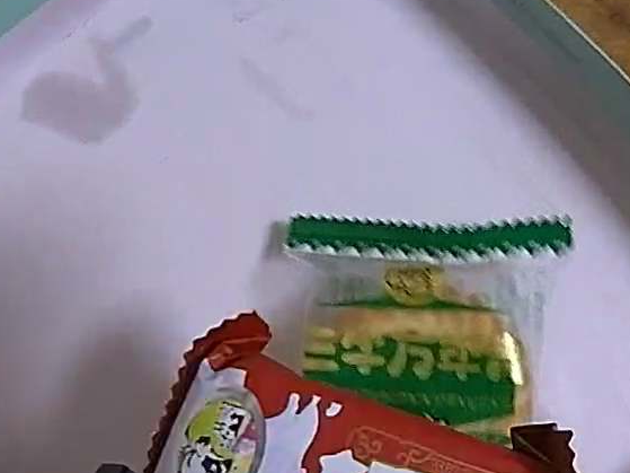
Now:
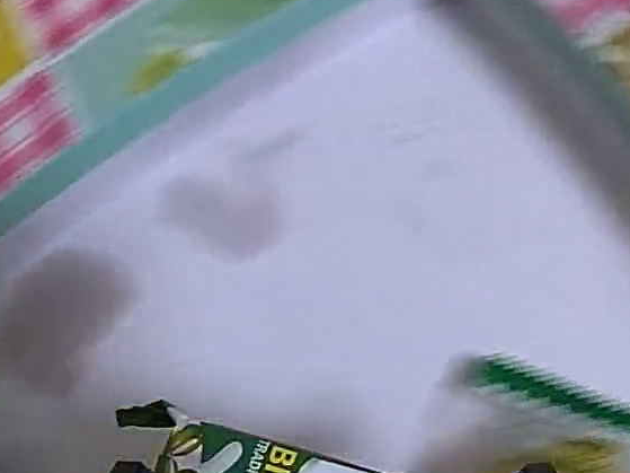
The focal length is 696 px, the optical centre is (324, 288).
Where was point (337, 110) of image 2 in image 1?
[189, 5]
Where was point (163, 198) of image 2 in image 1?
[21, 99]
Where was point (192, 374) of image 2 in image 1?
[51, 260]
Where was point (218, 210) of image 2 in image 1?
[73, 110]
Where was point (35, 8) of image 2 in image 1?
out of view
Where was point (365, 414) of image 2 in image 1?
[212, 294]
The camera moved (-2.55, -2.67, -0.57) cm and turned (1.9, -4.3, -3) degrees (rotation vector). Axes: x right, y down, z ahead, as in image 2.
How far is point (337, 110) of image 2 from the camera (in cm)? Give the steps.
In image 1: (189, 5)
Lens distortion: too large to triangulate
Estimated depth ≈ 20.7 cm
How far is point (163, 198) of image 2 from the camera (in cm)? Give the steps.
In image 1: (21, 99)
Lens distortion: too large to triangulate
Estimated depth ≈ 21.2 cm
